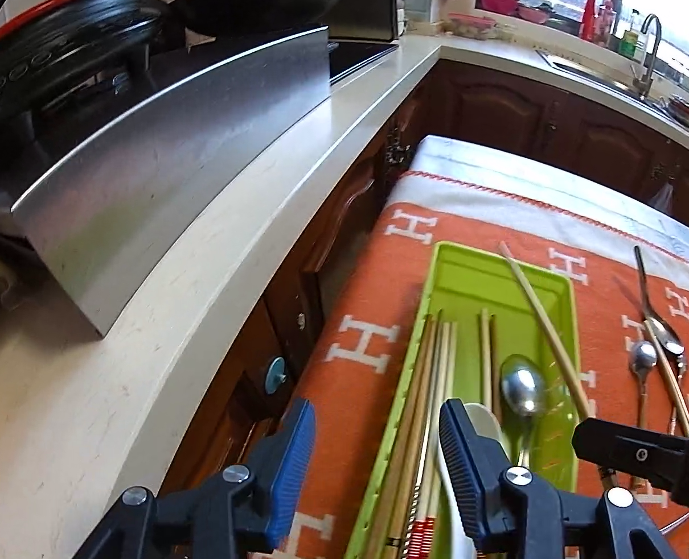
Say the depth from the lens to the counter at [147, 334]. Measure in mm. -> It's 158 mm away.
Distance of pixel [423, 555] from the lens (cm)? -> Estimated at 15.2 cm.
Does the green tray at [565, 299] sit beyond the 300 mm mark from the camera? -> No.
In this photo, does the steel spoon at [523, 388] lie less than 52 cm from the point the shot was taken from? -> Yes.
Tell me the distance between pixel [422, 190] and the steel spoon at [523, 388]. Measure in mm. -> Close to 260 mm.
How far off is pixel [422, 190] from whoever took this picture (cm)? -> Looks like 39.8 cm.
